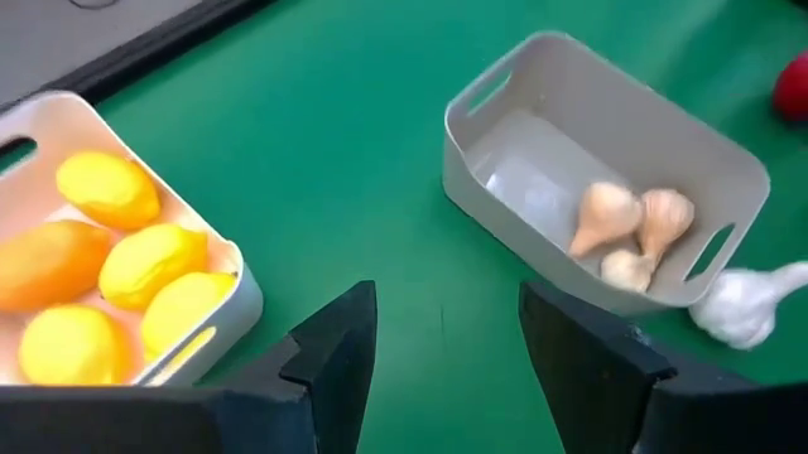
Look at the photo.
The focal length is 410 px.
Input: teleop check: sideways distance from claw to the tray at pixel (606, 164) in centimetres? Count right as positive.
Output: +17
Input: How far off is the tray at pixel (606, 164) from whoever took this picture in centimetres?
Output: 36
